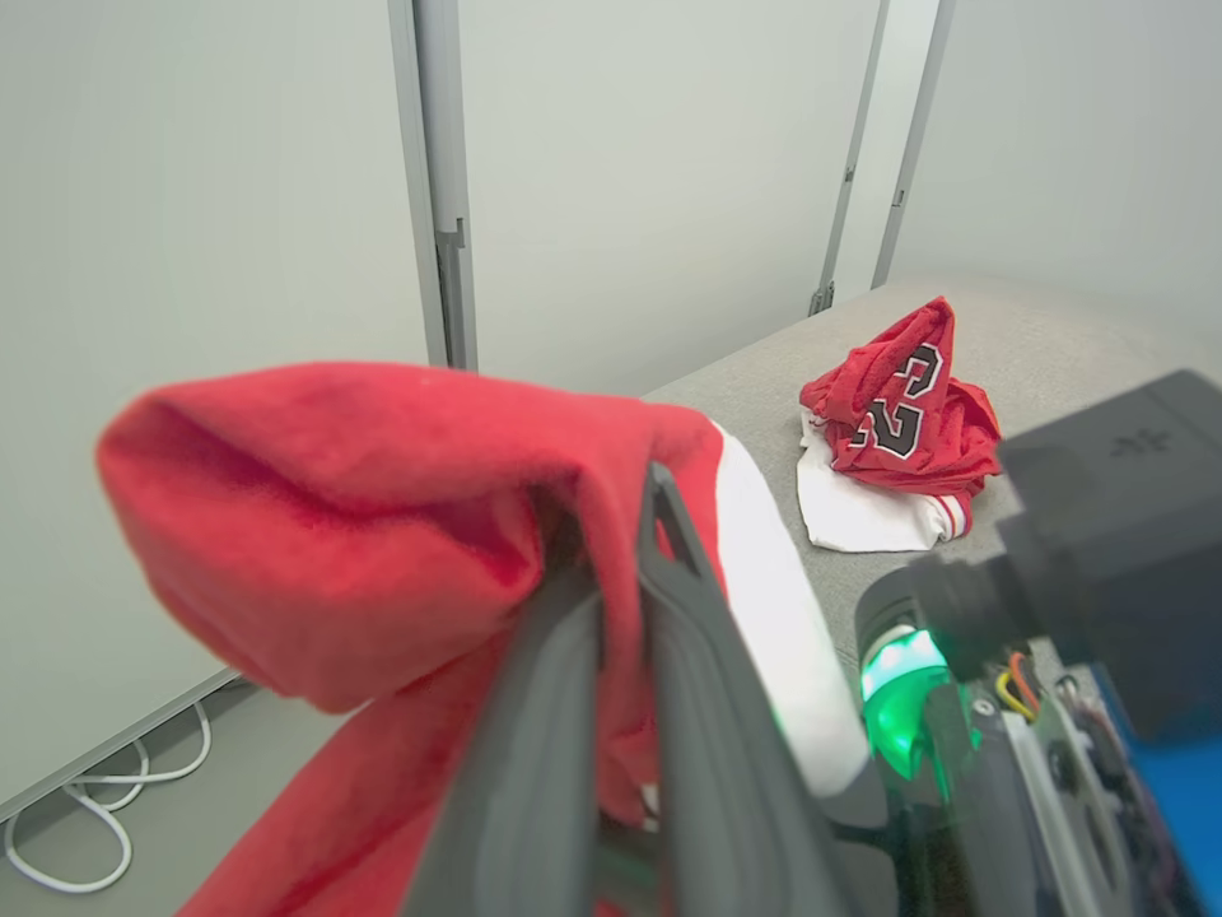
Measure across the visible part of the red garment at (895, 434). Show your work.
True size ≈ 13.2 cm
Edges: (831, 465), (984, 392)
Size in the image = √((984 − 831)² + (465 − 392)²) = 170 px
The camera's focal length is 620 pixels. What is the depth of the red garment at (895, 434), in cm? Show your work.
Depth = focal length × true size / size in the image = 620 × 13.2 / 170 = 48.1 cm
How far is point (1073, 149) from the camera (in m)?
1.123
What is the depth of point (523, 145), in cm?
73.0
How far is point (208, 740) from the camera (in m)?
0.672
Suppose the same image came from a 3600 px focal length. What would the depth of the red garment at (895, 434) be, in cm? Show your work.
Depth = focal length × true size / size in the image = 3600 × 13.2 / 170 = 279.5 cm
